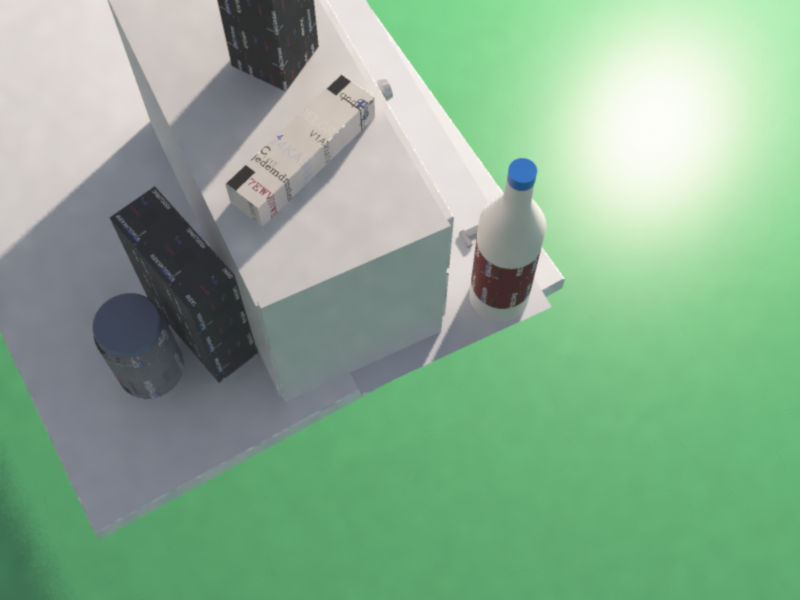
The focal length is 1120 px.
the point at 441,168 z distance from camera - 1.50 metres
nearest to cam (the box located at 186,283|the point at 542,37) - the box located at 186,283
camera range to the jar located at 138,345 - 1.24 metres
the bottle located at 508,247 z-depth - 1.23 metres
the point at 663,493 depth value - 1.98 metres
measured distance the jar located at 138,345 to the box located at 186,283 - 0.11 metres
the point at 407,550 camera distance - 1.94 metres
